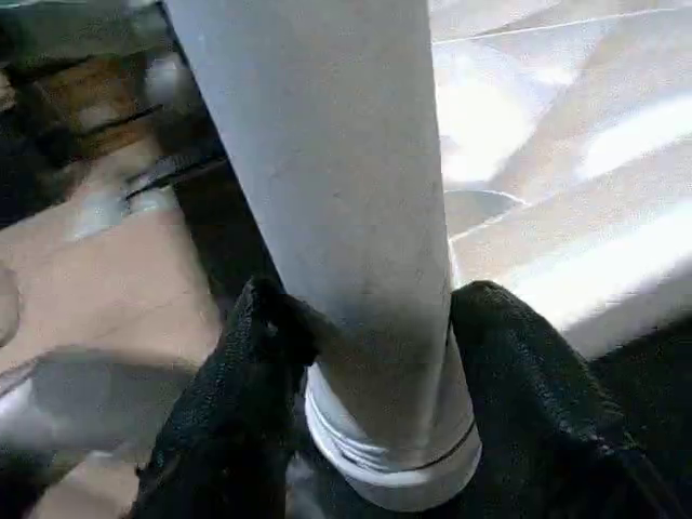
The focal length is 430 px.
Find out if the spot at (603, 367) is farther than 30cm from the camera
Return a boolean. false
